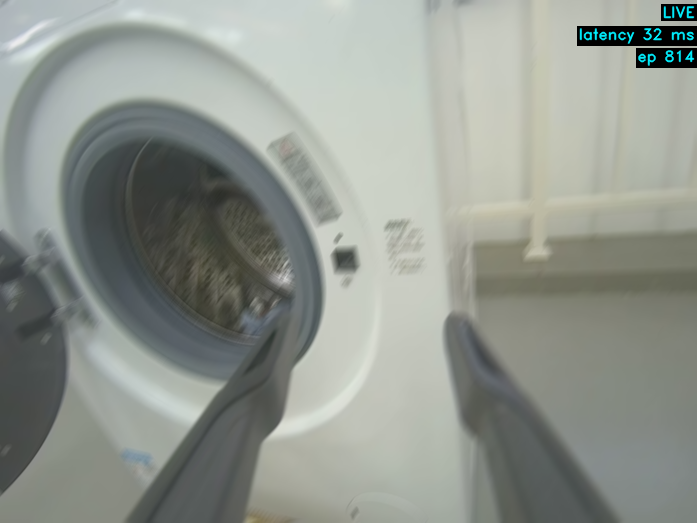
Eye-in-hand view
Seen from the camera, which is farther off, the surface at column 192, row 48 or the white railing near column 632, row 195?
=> The white railing near column 632, row 195.
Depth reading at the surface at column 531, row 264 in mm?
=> 1010 mm.
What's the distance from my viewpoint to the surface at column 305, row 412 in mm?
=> 451 mm.
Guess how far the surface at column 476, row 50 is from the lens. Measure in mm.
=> 897 mm.
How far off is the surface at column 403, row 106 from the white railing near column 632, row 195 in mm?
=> 962 mm.
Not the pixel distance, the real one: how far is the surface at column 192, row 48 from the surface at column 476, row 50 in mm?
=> 820 mm.
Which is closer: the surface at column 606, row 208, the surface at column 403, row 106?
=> The surface at column 403, row 106.
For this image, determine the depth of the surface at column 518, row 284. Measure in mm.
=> 1001 mm.
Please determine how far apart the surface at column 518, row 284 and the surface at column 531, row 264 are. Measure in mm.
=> 68 mm.
